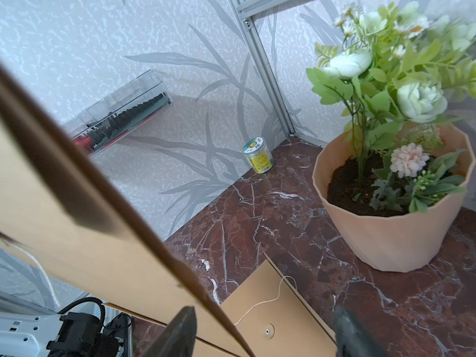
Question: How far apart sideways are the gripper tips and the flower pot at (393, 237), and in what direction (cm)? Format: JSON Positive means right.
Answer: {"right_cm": 16.8}

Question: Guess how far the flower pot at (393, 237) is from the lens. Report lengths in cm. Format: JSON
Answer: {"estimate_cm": 28.5}

